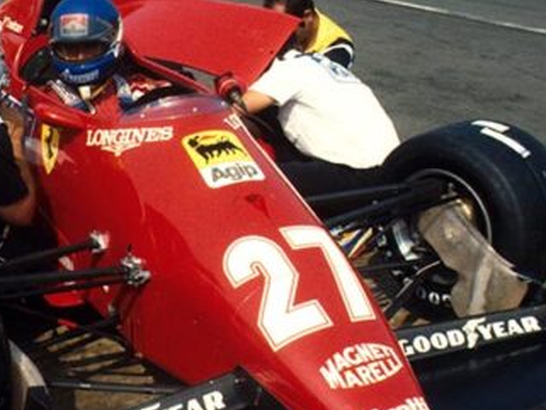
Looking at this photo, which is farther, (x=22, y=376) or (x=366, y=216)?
(x=366, y=216)

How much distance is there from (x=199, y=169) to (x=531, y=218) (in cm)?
139

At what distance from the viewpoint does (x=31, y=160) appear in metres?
4.06

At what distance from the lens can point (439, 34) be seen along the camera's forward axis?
1087cm

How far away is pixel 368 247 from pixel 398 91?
3.80 meters

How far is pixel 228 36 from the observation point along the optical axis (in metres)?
5.22

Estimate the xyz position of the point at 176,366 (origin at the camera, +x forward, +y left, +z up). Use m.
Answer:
(3.41, 0.32, -0.53)

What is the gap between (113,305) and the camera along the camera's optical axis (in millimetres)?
3633

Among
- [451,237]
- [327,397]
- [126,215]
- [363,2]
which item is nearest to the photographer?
[327,397]

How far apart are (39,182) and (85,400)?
883mm

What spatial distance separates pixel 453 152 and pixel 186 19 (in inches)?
75.4

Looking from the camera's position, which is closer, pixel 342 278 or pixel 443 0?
pixel 342 278

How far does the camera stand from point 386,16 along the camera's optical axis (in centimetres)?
1208

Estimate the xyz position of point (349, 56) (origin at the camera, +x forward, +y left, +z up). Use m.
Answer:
(5.80, -0.41, 0.81)

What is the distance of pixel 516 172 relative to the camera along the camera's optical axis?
4.13 metres

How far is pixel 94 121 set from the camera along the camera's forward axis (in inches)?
145

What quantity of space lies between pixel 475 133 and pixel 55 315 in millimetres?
1835

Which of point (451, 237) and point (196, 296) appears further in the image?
point (451, 237)

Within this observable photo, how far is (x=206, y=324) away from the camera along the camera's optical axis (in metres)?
3.22

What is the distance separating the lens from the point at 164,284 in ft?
11.0

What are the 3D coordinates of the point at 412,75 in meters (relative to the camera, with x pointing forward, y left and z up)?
(9.05, -1.17, 1.10)

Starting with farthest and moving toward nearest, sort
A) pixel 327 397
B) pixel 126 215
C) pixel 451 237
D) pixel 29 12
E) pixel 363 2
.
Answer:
pixel 363 2 > pixel 29 12 > pixel 451 237 > pixel 126 215 > pixel 327 397

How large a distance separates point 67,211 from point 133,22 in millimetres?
2085
